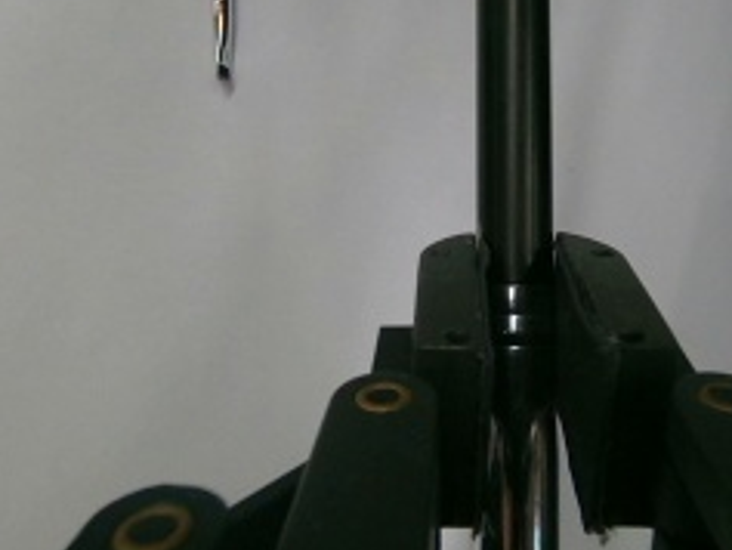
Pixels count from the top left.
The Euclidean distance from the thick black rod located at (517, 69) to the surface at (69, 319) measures 6.0 in.
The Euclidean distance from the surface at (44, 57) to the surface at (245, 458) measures 5.4 in.
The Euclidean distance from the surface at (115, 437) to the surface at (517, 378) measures 5.2 in.
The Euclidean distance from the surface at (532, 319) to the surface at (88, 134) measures 6.6 in.
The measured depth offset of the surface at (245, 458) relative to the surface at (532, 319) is 3.7 in.
